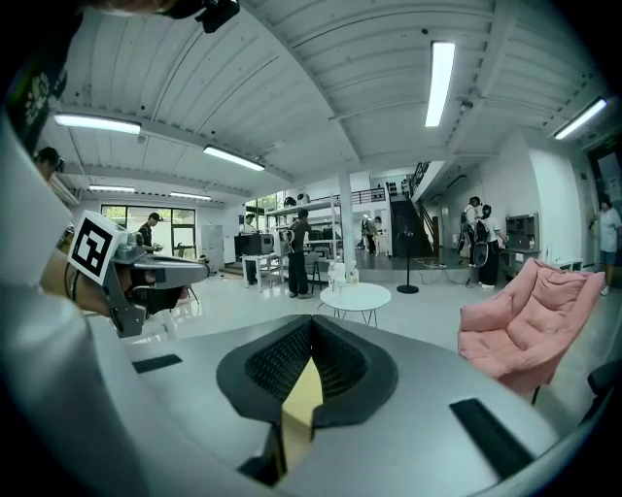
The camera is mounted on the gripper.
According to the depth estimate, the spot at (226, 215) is 556 cm from the camera.
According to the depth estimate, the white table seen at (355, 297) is 91 cm from the camera.
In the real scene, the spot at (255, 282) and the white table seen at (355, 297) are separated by 325 cm, point to point.
